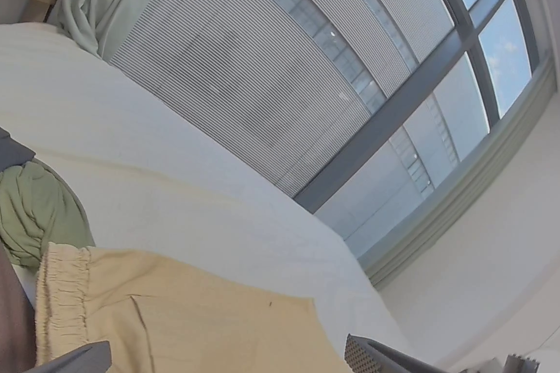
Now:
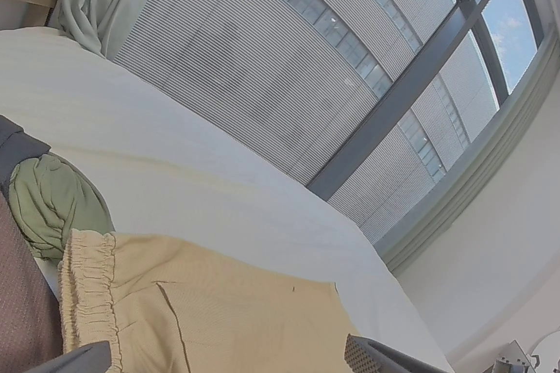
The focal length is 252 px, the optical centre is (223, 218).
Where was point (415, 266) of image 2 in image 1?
[399, 280]
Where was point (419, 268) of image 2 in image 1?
[403, 283]
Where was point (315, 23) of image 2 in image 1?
[314, 36]
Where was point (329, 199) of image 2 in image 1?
[316, 211]
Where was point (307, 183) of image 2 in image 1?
[294, 194]
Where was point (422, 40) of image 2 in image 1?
[418, 60]
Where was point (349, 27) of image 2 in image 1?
[348, 42]
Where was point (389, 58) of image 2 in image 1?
[384, 75]
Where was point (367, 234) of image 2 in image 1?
[352, 248]
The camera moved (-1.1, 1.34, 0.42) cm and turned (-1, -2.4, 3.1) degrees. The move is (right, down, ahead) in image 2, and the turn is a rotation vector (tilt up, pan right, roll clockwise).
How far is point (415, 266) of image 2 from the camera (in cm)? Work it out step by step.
Same point in image 1: (399, 280)
Lens distortion: too large to triangulate
Depth by eye ≈ 171.3 cm
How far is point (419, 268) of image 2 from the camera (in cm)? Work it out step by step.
Same point in image 1: (403, 283)
Lens distortion: too large to triangulate
Depth by eye ≈ 168.3 cm
